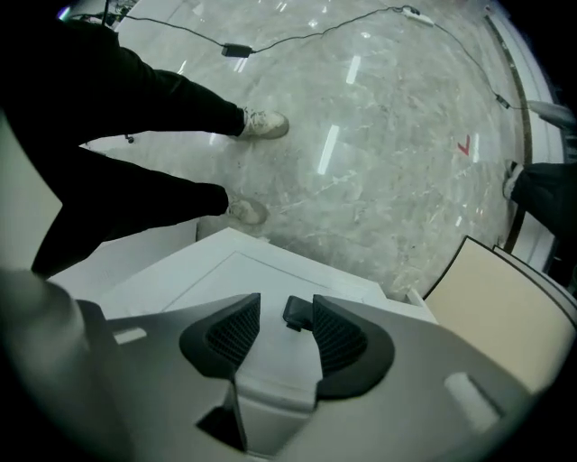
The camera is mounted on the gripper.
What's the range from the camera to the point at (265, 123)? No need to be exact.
479mm.
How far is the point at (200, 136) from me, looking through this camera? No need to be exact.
630mm.
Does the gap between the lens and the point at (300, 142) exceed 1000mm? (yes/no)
No.
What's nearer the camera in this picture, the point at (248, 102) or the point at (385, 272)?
The point at (248, 102).
